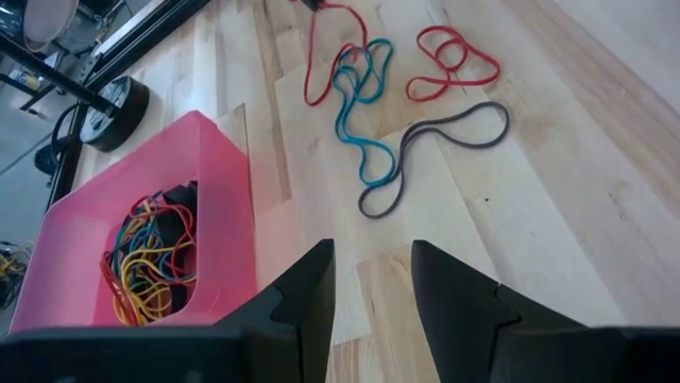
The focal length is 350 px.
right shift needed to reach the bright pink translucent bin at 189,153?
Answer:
Nope
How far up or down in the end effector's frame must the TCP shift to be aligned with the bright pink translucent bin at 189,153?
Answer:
26 millimeters down
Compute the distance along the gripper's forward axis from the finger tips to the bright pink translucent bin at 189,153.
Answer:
251 millimeters
